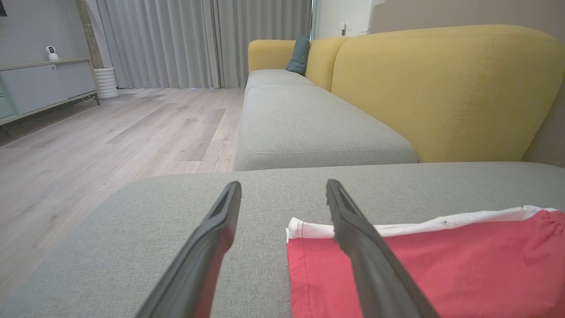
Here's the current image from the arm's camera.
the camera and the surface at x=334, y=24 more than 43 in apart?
yep
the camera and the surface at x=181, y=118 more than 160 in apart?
nope
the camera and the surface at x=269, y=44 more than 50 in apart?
yep
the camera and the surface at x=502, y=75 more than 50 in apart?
nope
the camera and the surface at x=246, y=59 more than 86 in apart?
yep
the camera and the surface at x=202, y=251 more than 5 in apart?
nope
